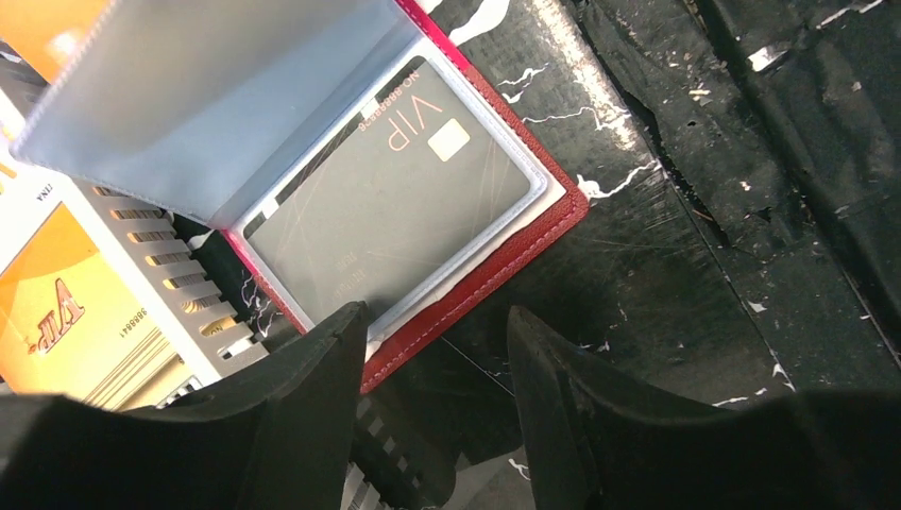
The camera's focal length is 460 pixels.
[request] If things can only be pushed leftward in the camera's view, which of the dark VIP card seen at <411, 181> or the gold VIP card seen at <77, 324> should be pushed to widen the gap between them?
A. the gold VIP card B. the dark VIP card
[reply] A.
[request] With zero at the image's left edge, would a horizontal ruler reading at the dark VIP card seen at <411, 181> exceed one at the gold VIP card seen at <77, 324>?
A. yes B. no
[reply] A.
